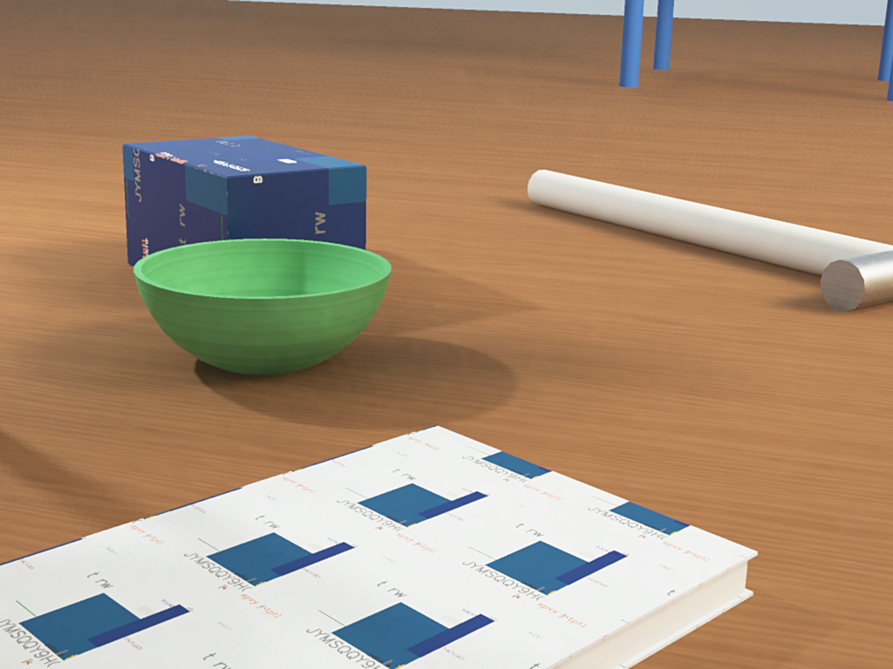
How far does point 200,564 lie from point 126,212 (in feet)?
1.29

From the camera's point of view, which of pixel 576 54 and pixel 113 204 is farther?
pixel 576 54

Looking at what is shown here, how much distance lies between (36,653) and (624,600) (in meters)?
0.14

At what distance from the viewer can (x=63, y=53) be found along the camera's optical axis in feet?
7.06

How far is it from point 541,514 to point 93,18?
131.11 inches

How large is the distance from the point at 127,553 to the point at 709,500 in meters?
0.18

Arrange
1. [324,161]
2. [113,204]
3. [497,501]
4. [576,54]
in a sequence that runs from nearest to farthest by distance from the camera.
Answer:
[497,501] → [324,161] → [113,204] → [576,54]

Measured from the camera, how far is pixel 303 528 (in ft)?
1.12

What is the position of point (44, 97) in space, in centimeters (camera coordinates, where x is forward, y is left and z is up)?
(148.2, 48.3, 28.5)

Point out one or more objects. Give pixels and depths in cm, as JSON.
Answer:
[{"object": "box", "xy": [238, 194], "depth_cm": 57.8}]

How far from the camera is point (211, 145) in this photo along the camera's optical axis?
66.6 centimetres

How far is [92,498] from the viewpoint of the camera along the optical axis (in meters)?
0.39

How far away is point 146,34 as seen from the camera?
276.5 centimetres

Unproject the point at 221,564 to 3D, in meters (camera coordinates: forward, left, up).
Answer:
(0.320, 0.058, -0.060)

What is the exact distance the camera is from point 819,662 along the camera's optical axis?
30.7 cm

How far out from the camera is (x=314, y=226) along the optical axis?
1.993 ft

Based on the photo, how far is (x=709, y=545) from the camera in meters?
0.34

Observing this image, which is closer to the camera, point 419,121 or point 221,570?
point 221,570
